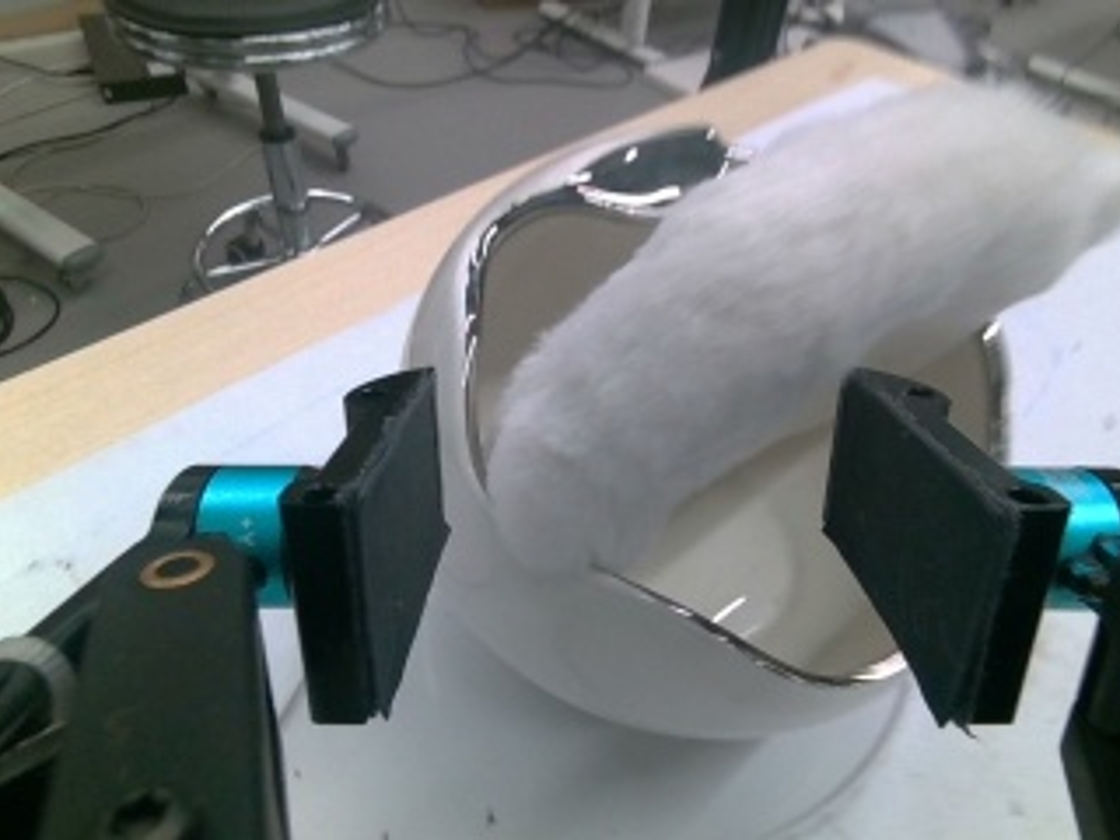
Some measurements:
To reach the white bowl seen at (726, 642), the white plush toy would have to move horizontally in the image, toward the left.
The vertical direction in the picture that takes the white bowl seen at (726, 642) to the white plush toy is up.
